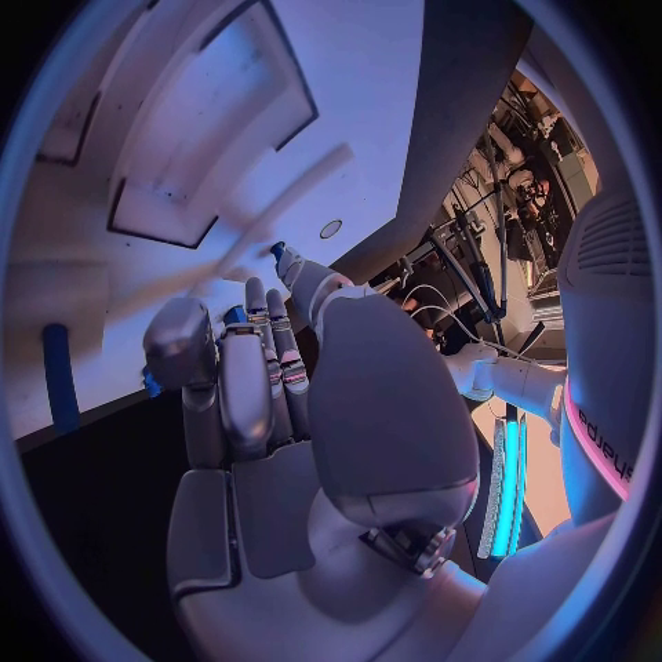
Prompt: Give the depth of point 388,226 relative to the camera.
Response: approximately 9.7 inches

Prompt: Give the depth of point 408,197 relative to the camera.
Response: approximately 7.7 inches

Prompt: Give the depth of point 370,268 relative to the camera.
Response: approximately 16.3 inches

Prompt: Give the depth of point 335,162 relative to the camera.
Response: approximately 3.6 inches

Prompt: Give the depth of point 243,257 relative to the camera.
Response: approximately 4.7 inches

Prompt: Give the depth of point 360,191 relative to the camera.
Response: approximately 5.2 inches

